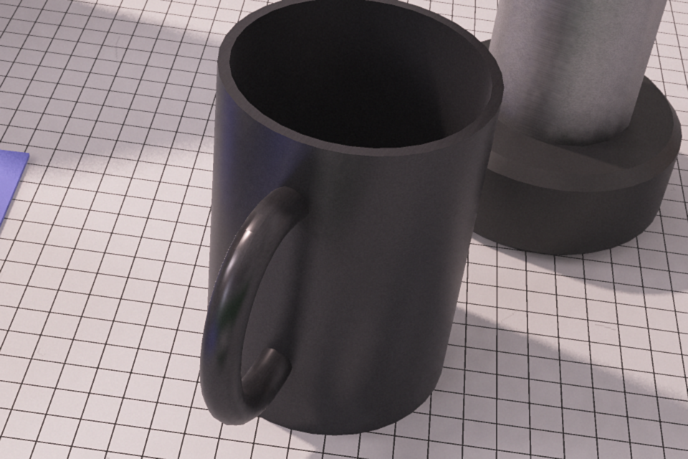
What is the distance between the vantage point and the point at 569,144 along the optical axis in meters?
0.410

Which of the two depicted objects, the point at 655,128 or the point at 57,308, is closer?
the point at 57,308

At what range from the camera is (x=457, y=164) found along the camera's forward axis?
11.85 inches

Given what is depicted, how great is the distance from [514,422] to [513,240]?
0.074 metres

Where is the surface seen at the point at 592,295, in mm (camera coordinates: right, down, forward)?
(81, 22, 408)

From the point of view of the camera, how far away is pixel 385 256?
31.0cm

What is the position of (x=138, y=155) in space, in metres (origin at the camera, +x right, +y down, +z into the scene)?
(-0.072, -0.026, 0.440)

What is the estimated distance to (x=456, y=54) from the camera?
13.24 inches

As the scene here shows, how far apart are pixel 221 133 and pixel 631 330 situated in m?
0.159

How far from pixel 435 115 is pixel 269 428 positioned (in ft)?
0.328

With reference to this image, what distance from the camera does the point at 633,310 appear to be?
0.405 m

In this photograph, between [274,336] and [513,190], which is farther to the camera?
[513,190]

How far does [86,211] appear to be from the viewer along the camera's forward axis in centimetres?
41.5

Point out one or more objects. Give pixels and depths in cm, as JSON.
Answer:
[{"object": "mug", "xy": [342, 209], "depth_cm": 29.9}]

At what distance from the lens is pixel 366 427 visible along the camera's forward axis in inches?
13.94

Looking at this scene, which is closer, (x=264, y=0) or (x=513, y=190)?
(x=513, y=190)

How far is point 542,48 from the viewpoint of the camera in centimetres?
39.0

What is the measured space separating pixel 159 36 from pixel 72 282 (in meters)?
0.144
